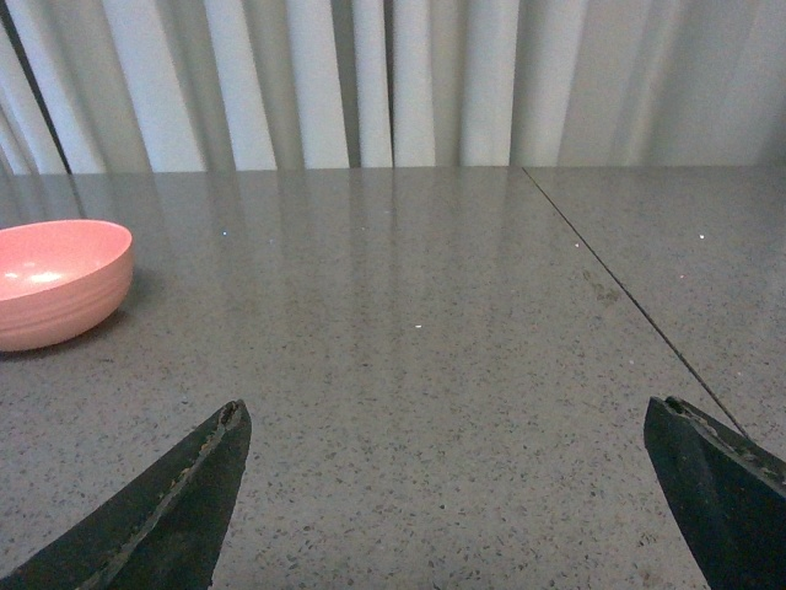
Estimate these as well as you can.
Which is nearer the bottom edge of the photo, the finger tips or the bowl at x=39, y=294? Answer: The finger tips are closer to the bottom edge than the bowl at x=39, y=294.
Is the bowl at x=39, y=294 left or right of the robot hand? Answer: Left, no doubt.
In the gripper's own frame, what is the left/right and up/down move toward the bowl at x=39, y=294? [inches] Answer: It's 8.4 inches left and 2.6 inches down.
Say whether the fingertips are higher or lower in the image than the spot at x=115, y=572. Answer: In the image, the fingertips appear higher than the spot at x=115, y=572.
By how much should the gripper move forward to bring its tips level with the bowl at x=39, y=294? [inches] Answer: Looks like 6.6 inches.
